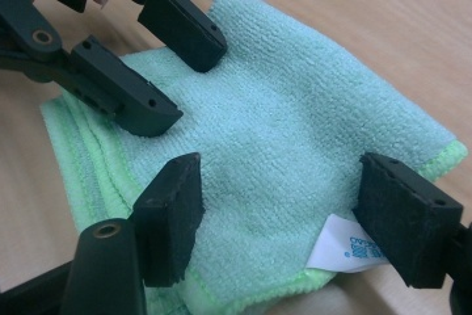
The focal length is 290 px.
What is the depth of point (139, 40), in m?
0.171
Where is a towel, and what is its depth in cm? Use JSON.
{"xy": [290, 108], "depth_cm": 10.9}
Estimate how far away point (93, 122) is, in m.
0.112
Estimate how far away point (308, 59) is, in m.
0.106
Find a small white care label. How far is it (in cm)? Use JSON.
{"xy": [346, 252], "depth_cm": 8.1}
